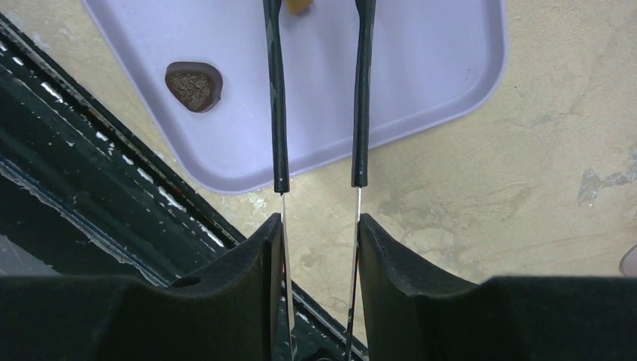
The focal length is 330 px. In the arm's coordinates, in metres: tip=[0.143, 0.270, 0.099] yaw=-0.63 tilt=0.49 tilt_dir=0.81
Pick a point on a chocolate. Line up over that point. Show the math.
Chocolate: at (193, 78)
Where the gripper would land: (314, 161)
Error right in the image ≈ -0.070 m
Error up in the image ≈ 0.055 m
Image right, in the arm's axes = (cos(yaw), sin(yaw)) = (cos(-0.63), sin(-0.63)) = (0.808, -0.589)
Image up, in the arm's axes = (-sin(yaw), cos(yaw)) = (0.589, 0.808)
Move = error right · image right + error up · image up = -0.070 · (0.808, -0.589) + 0.055 · (0.589, 0.808) = (-0.024, 0.086) m
Goal = tip + move = (0.143, 0.270) + (-0.024, 0.086) = (0.119, 0.356) m
Length of the move = √((-0.024)² + 0.086²) = 0.089 m
Lined up before the move (within 0.02 m)? 0.089 ≥ 0.02, so no
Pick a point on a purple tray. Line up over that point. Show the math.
Purple tray: at (439, 59)
Where the gripper would land: (314, 161)
Error right in the image ≈ 0.081 m
Error up in the image ≈ 0.064 m
Image right, in the arm's axes = (cos(yaw), sin(yaw)) = (cos(-0.63), sin(-0.63)) = (0.808, -0.589)
Image up, in the arm's axes = (-sin(yaw), cos(yaw)) = (0.589, 0.808)
Move = error right · image right + error up · image up = 0.081 · (0.808, -0.589) + 0.064 · (0.589, 0.808) = (0.103, 0.004) m
Goal = tip + move = (0.143, 0.270) + (0.103, 0.004) = (0.246, 0.274) m
Length of the move = √(0.103² + 0.004²) = 0.103 m
Lined up before the move (within 0.02 m)? 0.103 ≥ 0.02, so no
